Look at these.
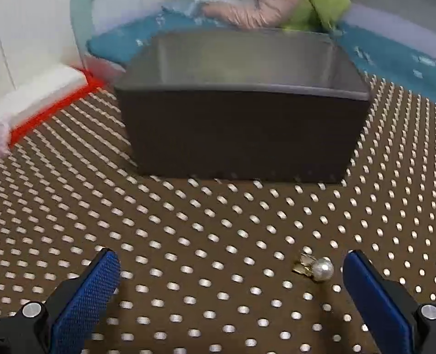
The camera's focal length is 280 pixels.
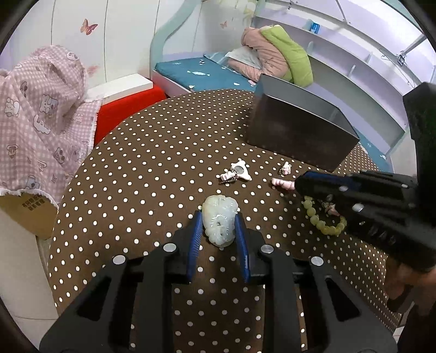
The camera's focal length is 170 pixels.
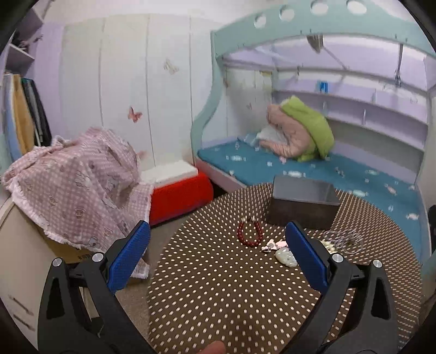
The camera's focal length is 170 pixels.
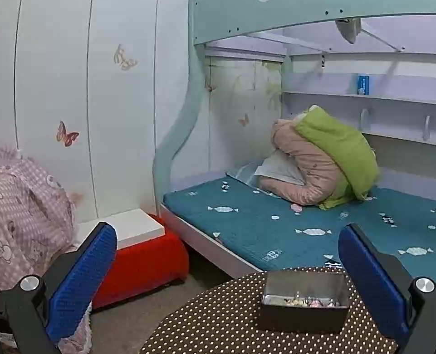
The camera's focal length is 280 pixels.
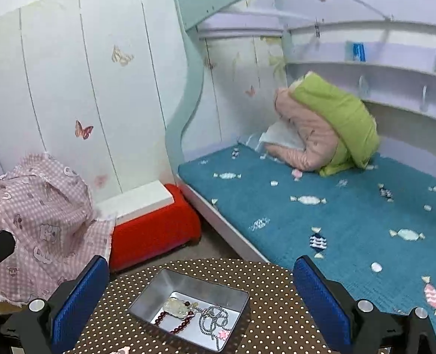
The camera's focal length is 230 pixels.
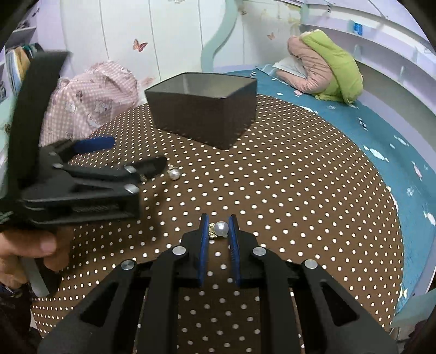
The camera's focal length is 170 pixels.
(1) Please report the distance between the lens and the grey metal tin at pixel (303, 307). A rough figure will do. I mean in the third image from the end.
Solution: 38 centimeters
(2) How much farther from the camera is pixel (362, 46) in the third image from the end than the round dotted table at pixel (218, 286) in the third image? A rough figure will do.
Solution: 136 centimeters
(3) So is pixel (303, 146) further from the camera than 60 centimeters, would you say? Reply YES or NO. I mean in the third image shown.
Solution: YES
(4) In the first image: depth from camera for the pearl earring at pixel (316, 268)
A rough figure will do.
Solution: 13 centimeters
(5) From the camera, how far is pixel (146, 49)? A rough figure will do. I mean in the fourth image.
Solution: 142 centimeters
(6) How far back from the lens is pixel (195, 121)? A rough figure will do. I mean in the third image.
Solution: 149 centimeters
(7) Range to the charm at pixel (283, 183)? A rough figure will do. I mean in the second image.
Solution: 16 centimeters
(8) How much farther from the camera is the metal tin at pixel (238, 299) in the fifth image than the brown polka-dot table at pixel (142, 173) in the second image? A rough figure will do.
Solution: 14 centimeters
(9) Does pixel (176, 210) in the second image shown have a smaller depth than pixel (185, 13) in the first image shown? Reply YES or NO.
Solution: YES
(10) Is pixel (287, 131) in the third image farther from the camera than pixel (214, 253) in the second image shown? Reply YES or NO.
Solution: YES
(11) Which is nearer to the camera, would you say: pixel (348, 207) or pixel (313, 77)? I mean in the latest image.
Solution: pixel (348, 207)
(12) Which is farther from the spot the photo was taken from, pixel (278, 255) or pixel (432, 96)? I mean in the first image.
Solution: pixel (432, 96)
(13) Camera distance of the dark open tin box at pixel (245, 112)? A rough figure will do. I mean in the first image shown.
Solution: 14 centimeters
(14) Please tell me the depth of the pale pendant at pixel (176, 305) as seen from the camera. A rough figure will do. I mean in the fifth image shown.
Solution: 32 centimeters
